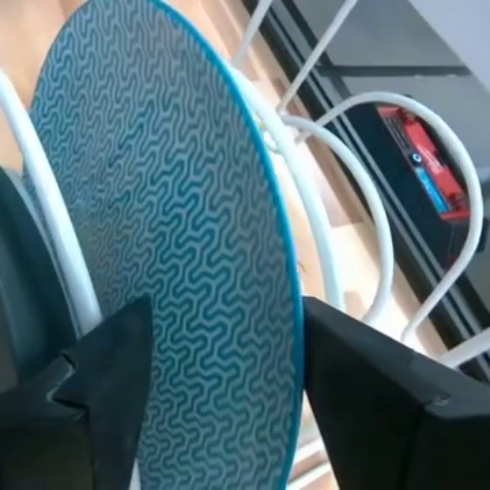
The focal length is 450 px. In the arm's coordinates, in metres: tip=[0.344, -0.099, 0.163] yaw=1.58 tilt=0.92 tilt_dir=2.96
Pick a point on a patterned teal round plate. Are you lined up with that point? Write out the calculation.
Patterned teal round plate: pixel (158, 233)
Where the gripper would land if lowered vertically: (240, 317)
Error right in the image ≈ -0.022 m
Error up in the image ≈ 0.018 m
Image right, in the arm's axes = (cos(yaw), sin(yaw)) = (cos(1.58), sin(1.58)) = (-0.009, 1.000)
Image up, in the arm's axes = (-sin(yaw), cos(yaw)) = (-1.000, -0.009)
Move = error right × image right + error up × image up = -0.022 × (-0.009, 1.000) + 0.018 × (-1.000, -0.009) = (-0.018, -0.022) m
New position = tip + move = (0.344, -0.099) + (-0.018, -0.022) = (0.326, -0.121) m
Distance to move = √((-0.018)² + (-0.022)²) = 0.028 m
Lined up (within 0.02 m)? 0.028 ≥ 0.02, so no
